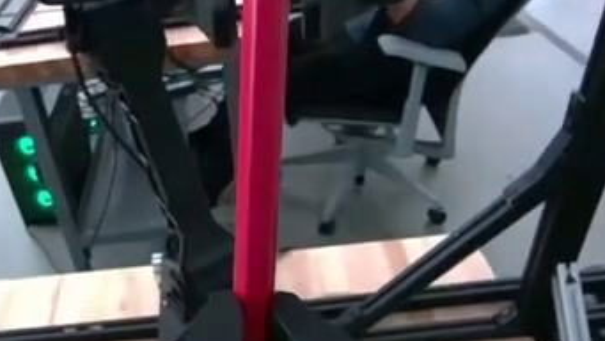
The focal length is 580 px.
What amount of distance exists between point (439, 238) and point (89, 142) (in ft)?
6.202

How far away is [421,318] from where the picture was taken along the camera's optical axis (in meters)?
0.692

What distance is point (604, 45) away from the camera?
0.497 metres

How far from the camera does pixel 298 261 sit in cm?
78.6

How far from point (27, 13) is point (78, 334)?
1.467m

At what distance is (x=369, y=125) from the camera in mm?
1949

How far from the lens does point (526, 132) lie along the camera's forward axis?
276.1 cm

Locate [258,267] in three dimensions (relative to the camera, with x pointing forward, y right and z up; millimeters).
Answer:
(101, -8, -17)

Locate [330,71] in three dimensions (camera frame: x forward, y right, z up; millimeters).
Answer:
(1892, 81, 309)

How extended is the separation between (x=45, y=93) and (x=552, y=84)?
2477mm

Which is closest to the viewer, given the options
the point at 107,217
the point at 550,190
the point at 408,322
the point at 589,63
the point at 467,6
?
the point at 589,63

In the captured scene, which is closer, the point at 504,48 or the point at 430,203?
the point at 430,203

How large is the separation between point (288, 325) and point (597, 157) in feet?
1.717

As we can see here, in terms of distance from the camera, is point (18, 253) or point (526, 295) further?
point (18, 253)

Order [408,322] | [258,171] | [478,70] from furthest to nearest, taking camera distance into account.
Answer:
[478,70] > [408,322] > [258,171]

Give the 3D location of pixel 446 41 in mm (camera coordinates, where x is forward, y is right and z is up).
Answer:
(1675, 380, 345)

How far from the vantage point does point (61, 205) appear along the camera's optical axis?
5.717ft

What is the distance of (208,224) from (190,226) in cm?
1.8

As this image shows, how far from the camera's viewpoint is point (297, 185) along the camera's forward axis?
242.5cm

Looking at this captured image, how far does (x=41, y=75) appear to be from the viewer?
150.2cm

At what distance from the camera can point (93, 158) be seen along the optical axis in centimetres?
230.5

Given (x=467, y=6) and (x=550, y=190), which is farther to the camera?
(x=467, y=6)

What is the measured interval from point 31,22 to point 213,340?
1886 mm
